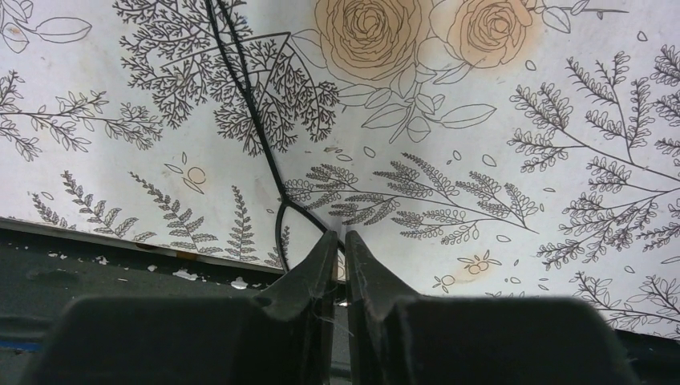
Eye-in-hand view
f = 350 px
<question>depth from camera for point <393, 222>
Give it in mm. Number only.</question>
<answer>149</answer>
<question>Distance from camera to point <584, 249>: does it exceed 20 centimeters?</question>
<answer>no</answer>
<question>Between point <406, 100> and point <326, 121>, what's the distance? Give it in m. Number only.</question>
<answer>0.031</answer>
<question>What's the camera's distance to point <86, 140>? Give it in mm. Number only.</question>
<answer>139</answer>
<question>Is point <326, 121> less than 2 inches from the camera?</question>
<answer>no</answer>
